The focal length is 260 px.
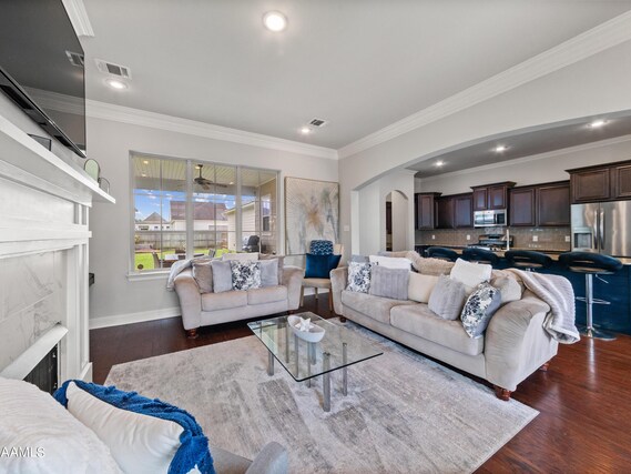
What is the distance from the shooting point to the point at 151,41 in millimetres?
2168

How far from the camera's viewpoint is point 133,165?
140 inches

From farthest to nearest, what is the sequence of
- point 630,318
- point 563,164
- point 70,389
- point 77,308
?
point 563,164, point 630,318, point 77,308, point 70,389

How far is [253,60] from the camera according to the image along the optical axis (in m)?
2.46

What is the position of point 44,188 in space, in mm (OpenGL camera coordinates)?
(-1305, 234, -1183)

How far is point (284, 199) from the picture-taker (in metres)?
4.63

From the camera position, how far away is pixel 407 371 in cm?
231

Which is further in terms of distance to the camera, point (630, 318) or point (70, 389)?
point (630, 318)

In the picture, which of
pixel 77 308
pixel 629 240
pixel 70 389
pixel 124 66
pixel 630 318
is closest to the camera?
pixel 70 389

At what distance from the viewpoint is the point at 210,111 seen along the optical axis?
11.3ft

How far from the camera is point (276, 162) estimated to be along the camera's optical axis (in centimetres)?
457

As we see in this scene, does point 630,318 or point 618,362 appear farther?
point 630,318

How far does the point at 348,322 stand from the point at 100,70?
3.95 metres

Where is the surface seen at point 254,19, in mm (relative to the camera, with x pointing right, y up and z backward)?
(-483, 1686, -2005)

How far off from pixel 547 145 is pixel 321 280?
4.83 meters

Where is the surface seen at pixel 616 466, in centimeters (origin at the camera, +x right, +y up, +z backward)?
(155, -120, -145)

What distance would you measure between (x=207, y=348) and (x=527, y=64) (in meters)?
4.25

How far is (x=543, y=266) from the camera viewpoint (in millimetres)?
3621

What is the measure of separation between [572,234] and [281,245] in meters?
5.03

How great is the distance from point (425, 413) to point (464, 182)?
6.33 meters

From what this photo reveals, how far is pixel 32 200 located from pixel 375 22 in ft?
8.29

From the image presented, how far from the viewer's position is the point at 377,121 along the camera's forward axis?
12.8 ft
